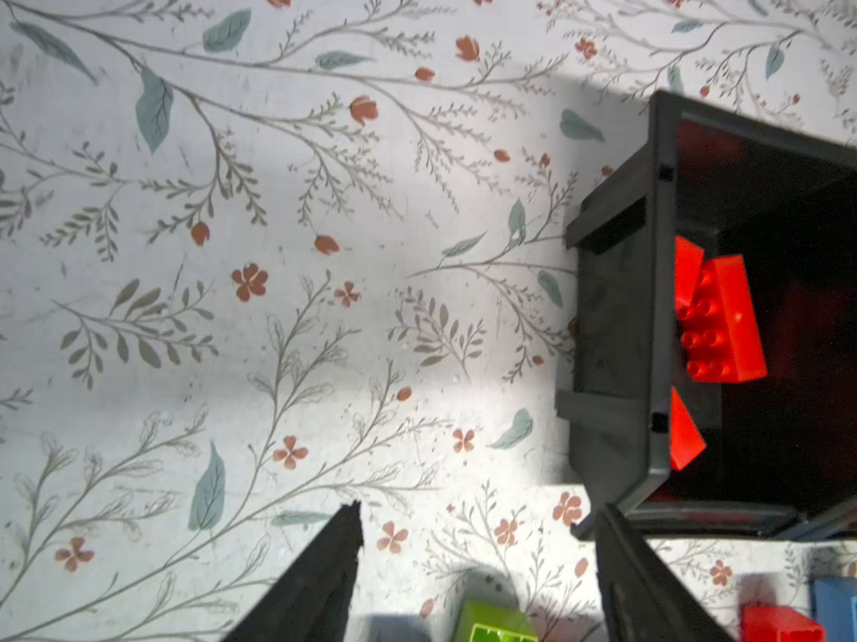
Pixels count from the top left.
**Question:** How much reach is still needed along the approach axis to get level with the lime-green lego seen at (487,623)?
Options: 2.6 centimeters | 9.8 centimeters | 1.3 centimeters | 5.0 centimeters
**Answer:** 2.6 centimeters

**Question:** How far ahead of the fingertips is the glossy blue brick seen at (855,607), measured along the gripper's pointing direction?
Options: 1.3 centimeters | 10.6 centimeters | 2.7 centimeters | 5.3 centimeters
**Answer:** 5.3 centimeters

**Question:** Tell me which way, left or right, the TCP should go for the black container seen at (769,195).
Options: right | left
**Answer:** right

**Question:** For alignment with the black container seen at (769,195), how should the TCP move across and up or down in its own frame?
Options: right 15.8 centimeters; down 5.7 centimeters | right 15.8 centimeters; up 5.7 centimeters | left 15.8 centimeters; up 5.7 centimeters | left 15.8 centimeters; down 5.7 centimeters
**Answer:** right 15.8 centimeters; up 5.7 centimeters

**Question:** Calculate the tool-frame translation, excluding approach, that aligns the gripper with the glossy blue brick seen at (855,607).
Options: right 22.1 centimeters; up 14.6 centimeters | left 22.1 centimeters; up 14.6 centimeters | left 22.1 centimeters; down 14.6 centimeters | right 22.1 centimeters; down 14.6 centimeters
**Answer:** right 22.1 centimeters; down 14.6 centimeters

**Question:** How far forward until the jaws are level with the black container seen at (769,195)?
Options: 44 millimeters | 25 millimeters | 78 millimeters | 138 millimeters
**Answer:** 138 millimeters

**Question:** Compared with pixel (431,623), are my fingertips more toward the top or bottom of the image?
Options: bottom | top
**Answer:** top

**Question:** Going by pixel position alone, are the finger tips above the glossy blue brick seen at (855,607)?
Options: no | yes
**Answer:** yes

